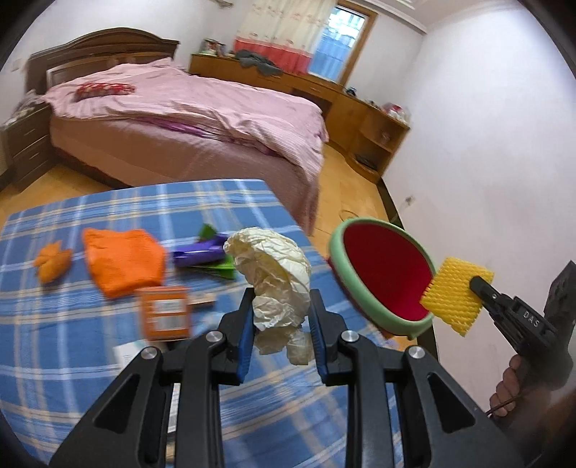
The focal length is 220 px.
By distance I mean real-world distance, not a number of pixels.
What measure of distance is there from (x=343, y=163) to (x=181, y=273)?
2.613m

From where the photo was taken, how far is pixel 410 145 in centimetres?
180.5

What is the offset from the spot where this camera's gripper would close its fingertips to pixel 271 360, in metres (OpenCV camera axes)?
(-0.014, 0.090, 0.072)

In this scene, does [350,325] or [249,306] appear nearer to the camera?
[249,306]

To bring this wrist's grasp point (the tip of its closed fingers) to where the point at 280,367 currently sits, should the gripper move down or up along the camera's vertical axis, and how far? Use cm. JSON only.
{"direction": "down", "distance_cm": 9.7}

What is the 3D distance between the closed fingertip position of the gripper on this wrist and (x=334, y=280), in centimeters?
19.6

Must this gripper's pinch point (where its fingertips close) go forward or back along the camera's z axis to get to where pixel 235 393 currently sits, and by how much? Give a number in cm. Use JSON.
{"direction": "forward", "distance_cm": 3.5}

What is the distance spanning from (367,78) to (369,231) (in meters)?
3.264

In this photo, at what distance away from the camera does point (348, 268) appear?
0.977 feet

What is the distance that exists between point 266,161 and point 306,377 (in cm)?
73.6

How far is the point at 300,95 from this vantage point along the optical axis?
2594 millimetres

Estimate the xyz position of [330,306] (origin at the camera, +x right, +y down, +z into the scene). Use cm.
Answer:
(5.9, 8.9, 27.5)

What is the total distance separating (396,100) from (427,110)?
1105mm

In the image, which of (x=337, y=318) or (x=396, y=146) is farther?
(x=396, y=146)

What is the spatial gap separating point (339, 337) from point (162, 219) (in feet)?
0.975

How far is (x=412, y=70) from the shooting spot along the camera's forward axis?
2.001m

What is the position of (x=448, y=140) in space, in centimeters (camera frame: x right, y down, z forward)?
(122.0, -73.3, 120.8)

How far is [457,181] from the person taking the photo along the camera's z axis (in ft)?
3.469

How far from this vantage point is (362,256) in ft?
1.551

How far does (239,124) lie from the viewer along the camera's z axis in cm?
75.8

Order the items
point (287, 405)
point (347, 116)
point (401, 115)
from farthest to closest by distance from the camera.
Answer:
point (347, 116) → point (401, 115) → point (287, 405)

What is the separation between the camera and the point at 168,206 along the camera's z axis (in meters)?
0.309

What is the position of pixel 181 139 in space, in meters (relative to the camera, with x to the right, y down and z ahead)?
(-0.419, -0.399, 0.762)

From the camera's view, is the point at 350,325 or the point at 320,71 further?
the point at 320,71

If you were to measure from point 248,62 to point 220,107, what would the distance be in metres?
2.251

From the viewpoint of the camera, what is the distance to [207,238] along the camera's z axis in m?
0.261

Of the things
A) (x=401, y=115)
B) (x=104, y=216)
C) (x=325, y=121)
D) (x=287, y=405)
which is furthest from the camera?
(x=325, y=121)
